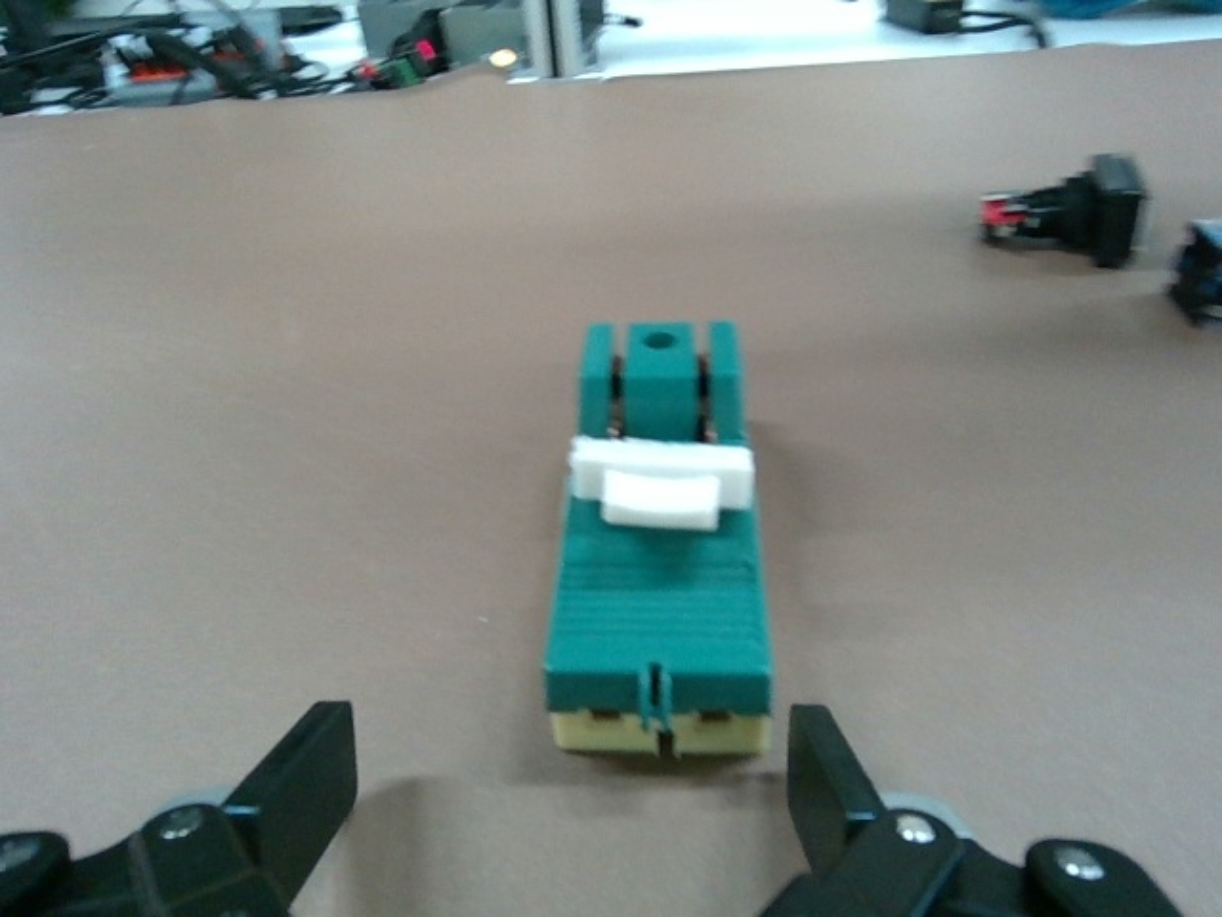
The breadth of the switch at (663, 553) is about 43 mm.
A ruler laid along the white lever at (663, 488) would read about 41 mm.
